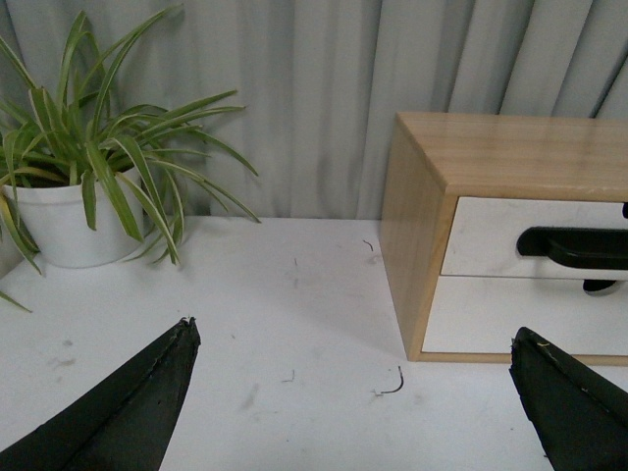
**Question:** how far the point at (505, 70) from the point at (257, 341)
Answer in centimetres.
**Answer:** 50.5

**Question:** What's the distance from my viewpoint to the point at (257, 341) (centimetres)?
**Answer:** 44.4

**Question:** How far does the point at (357, 153) sit from the point at (456, 21) (centimetres)?
**Answer:** 22.3

**Question:** Quick one: depth of the point at (447, 206) (centimetres)?
**Answer:** 32.3

**Question:** Between the point at (547, 262) and the point at (505, 70), which is further from where the shot was taken?
**Answer:** point at (505, 70)

